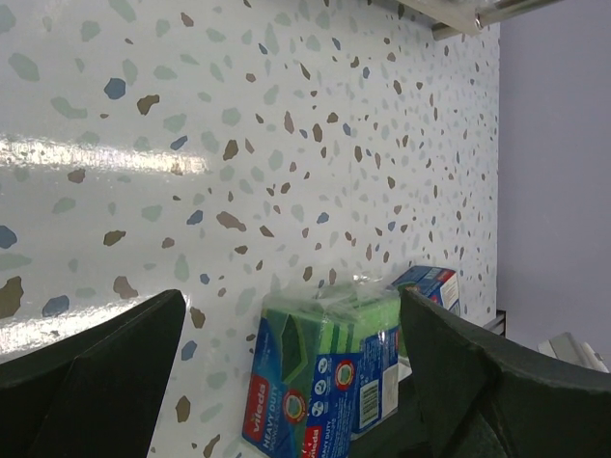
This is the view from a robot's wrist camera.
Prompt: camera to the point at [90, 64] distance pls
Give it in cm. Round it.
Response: The camera is 24 centimeters from the point at [90, 64].

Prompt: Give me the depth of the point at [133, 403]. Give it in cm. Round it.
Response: 10 centimeters from the camera.

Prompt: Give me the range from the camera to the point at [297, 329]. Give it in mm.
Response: The depth is 299 millimeters.

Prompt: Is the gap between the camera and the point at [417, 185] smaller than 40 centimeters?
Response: no

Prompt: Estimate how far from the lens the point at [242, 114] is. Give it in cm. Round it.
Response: Looks like 32 centimeters.

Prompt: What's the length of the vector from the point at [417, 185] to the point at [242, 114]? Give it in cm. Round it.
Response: Roughly 31 centimeters.

